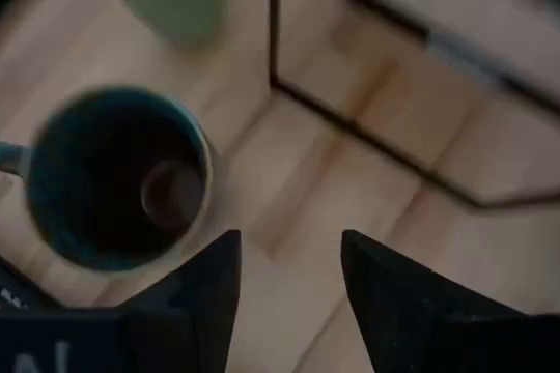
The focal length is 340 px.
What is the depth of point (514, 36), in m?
0.28
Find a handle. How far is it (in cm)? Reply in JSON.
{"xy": [6, 156], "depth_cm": 17.0}
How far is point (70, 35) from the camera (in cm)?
28.5
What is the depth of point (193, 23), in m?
0.25
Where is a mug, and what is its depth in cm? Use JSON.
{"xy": [114, 166], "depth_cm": 22.2}
